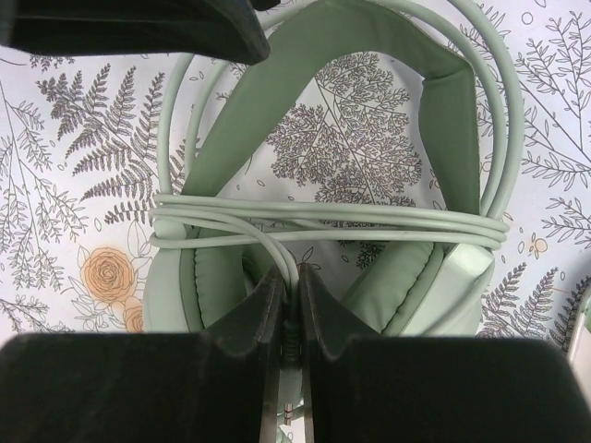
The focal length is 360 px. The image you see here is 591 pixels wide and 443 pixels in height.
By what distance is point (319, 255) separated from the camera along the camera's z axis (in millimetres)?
228

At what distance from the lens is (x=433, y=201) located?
216 millimetres

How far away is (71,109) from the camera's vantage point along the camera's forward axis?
239mm

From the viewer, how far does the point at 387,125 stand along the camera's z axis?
0.704ft

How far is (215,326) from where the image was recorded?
3.31 inches

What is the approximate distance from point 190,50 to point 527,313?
9.00 inches

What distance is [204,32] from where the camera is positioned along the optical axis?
113 millimetres

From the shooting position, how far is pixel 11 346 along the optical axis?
0.109ft

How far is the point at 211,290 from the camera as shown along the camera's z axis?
0.481 ft

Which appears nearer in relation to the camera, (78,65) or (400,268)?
(400,268)

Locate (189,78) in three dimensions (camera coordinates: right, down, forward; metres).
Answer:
(-0.067, -0.092, 0.227)

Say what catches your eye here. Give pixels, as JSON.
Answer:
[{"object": "thin cable", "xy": [369, 235]}]

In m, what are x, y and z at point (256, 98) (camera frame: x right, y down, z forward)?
(-0.022, -0.071, 0.202)

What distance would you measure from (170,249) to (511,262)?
192 mm

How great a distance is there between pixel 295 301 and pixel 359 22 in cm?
16.1

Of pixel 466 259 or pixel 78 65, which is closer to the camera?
pixel 466 259

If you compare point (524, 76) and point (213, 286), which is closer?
point (213, 286)

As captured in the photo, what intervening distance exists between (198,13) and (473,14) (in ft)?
0.53
